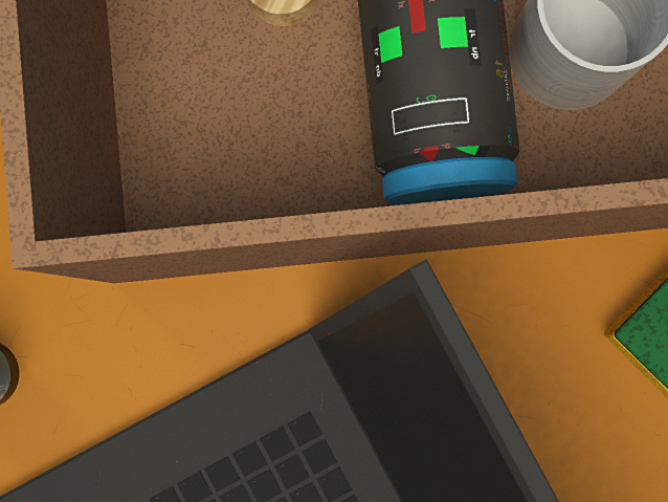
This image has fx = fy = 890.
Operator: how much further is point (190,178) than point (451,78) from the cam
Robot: 84mm
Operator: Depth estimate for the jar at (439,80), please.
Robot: 482mm
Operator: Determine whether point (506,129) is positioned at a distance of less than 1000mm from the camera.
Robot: yes
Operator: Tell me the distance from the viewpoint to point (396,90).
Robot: 492mm
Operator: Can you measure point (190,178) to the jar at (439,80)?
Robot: 176mm
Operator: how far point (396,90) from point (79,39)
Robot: 179mm
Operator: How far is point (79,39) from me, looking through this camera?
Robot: 501mm
